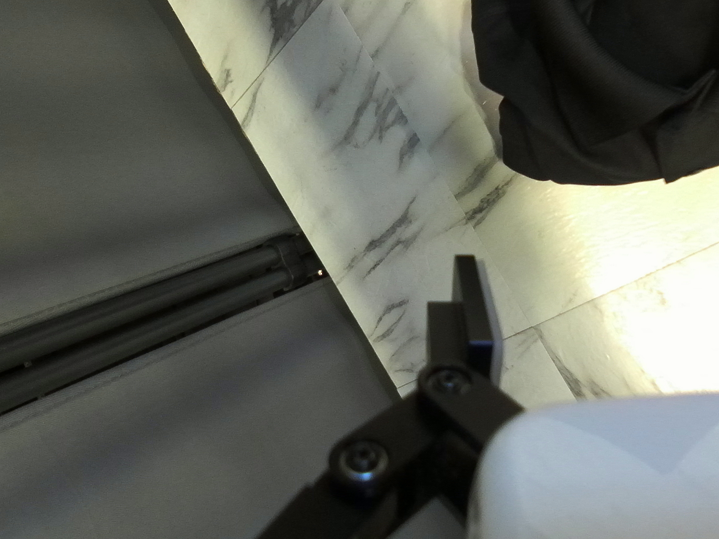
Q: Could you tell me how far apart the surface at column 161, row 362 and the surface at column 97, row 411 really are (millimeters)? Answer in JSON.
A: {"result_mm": 55}
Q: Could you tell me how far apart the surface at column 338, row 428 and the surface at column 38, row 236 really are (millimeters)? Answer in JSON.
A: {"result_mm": 272}
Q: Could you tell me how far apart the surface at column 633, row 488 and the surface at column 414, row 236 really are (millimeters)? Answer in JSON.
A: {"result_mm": 391}
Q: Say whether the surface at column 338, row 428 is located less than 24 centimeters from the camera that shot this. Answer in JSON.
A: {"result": false}
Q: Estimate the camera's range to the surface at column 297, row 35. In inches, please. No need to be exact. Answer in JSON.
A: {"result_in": 18}
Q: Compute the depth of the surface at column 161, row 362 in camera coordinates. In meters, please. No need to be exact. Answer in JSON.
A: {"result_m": 0.41}
